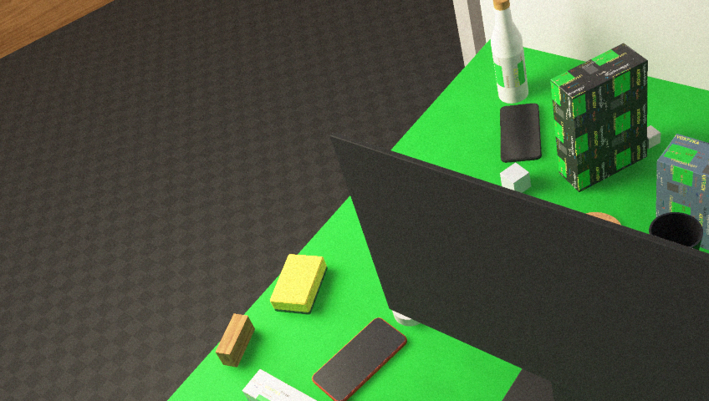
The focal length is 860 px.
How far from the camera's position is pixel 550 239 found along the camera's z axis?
91.9 centimetres

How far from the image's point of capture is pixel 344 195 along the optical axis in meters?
2.848

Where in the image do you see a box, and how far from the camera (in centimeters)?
(601, 116), 143.0 centimeters

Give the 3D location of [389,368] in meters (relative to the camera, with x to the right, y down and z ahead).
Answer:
(0.055, 0.268, 1.368)

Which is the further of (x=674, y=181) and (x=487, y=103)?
(x=487, y=103)

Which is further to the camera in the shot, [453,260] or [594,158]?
[594,158]

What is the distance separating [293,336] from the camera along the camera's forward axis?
1457mm

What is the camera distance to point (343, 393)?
134.8 centimetres

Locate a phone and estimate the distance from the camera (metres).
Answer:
(359, 360), 1.383 metres

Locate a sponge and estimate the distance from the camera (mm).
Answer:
[298, 284], 1491 mm

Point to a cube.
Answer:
(516,178)

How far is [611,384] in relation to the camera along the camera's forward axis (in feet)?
3.463

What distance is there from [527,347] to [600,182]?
1.702ft

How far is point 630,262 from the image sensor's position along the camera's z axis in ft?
2.837

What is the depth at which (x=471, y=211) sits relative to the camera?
3.189ft

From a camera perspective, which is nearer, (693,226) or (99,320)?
(693,226)

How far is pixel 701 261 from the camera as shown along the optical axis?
80.1 centimetres

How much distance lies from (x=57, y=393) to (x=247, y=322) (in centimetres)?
135.2

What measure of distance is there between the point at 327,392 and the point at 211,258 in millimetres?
1502

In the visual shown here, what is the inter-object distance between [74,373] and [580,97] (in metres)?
1.844

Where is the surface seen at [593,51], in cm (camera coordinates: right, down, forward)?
(48.2, -30.1, 173.7)
